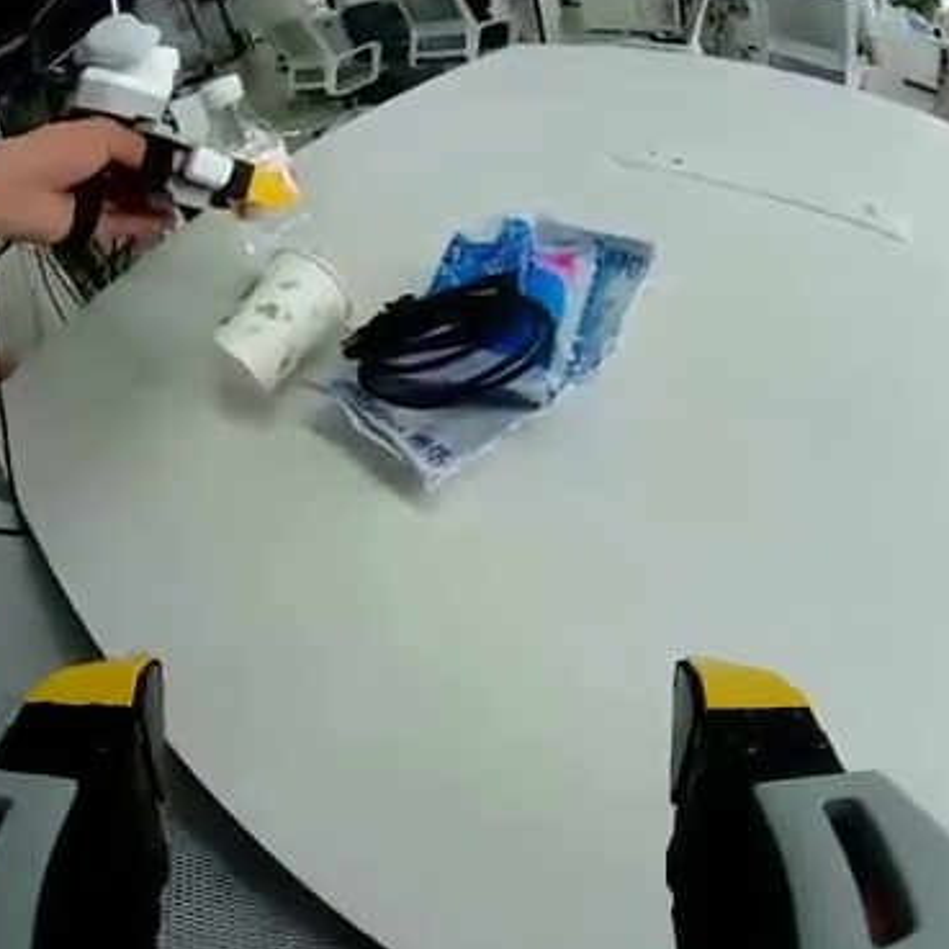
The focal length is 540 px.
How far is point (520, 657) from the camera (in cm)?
19.8
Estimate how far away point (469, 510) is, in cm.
25.1
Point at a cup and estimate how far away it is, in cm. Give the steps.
Pixel: (294, 309)
Edges: (256, 288), (316, 348)
Apparent size = √((316 - 256)² + (348 - 288)²) = 85 px
True size ≈ 5.3 cm
Depth = focal length · true size / apparent size = 540 · 5.3 / 85 = 33.7 cm
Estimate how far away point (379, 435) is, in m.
0.270
